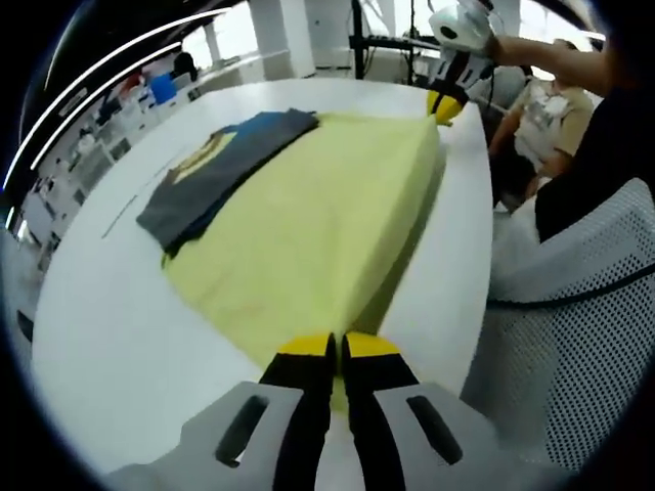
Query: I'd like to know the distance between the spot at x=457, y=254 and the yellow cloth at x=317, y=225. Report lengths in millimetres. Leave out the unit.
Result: 131
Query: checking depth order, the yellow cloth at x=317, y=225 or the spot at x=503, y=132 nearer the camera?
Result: yellow cloth at x=317, y=225
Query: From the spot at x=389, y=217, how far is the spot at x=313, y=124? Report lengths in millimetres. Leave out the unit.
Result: 233
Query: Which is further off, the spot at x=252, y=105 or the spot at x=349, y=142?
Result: spot at x=252, y=105
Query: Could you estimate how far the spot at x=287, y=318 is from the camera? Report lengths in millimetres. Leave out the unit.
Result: 153
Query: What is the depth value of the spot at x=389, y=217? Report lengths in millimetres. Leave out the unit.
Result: 187
